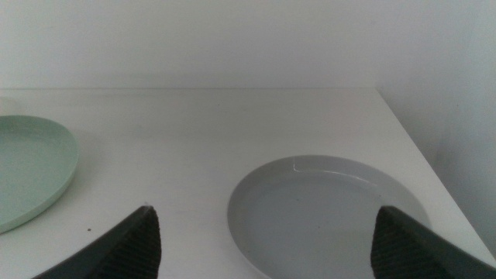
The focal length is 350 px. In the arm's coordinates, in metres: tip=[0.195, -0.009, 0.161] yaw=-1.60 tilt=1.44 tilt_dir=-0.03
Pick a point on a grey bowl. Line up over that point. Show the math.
Grey bowl: pixel (333, 213)
Spot straight below the gripper: below the picture
Offset right in the picture ≈ 0.079 m
Offset up in the picture ≈ 0.187 m
Picture right, in the arm's axes = (cos(yaw), sin(yaw)) = (cos(-1.60), sin(-1.60)) = (-0.029, -1.000)
Picture up, in the arm's axes = (-sin(yaw), cos(yaw)) = (1.000, -0.029)
Move = offset right × picture right + offset up × picture up = 0.079 × (-0.029, -1.000) + 0.187 × (1.000, -0.029) = (0.185, -0.084) m
New position = tip + move = (0.195, -0.009) + (0.185, -0.084) = (0.380, -0.093) m
Distance to move = √(0.185² + (-0.084)²) = 0.203 m
Lined up to begin with (within 0.02 m)? 0.203 ≥ 0.02, so no
